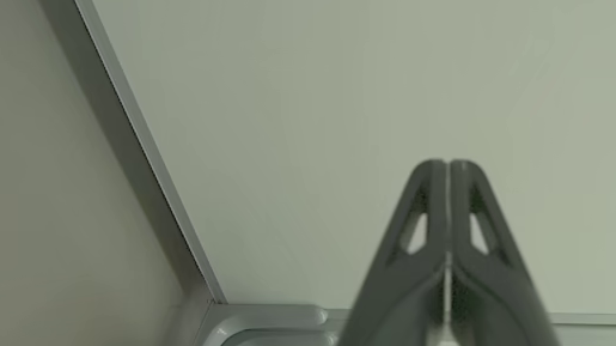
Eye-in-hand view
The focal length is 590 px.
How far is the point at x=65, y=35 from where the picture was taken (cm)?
Estimated at 73.7cm.
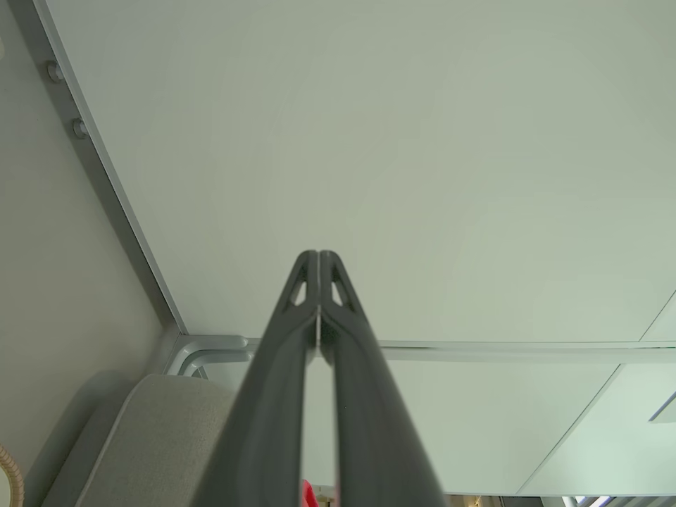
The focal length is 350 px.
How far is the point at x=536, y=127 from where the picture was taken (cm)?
Estimated at 52.8cm.
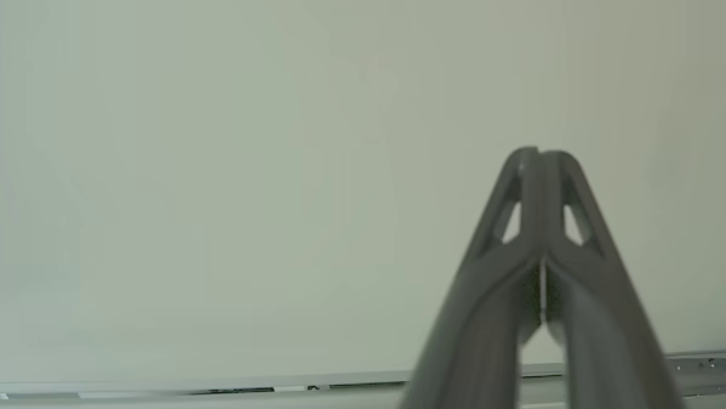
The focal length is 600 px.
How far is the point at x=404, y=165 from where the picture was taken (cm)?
Estimated at 73.0cm.
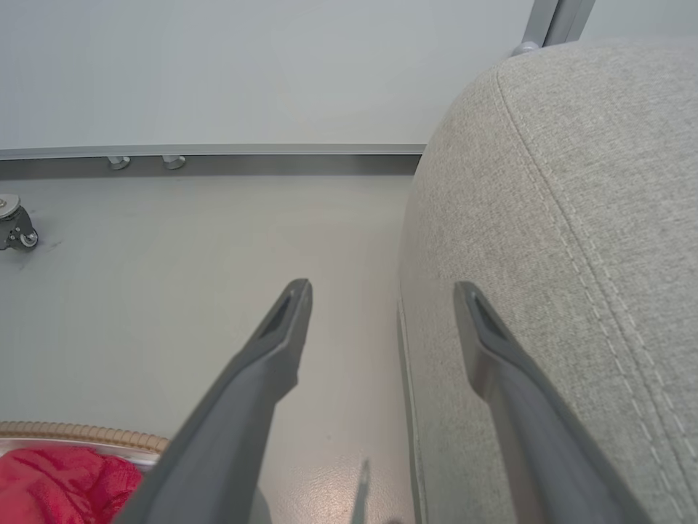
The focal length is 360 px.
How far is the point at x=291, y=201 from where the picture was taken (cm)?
Estimated at 60.2cm.
